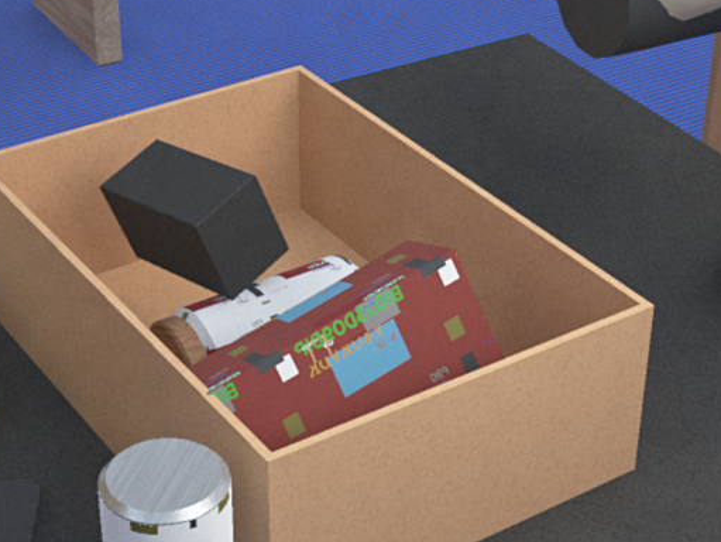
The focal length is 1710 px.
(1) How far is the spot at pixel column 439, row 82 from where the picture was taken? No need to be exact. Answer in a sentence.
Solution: That's 1.5 m.
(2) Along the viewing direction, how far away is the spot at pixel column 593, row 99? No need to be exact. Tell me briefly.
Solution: 1.5 m or so.
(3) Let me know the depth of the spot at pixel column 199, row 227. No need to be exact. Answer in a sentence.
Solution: It's about 1.0 m away.
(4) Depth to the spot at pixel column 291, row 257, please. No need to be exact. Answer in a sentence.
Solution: It's about 1.2 m away.
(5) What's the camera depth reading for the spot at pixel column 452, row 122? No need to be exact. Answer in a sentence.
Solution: Its depth is about 1.4 m.
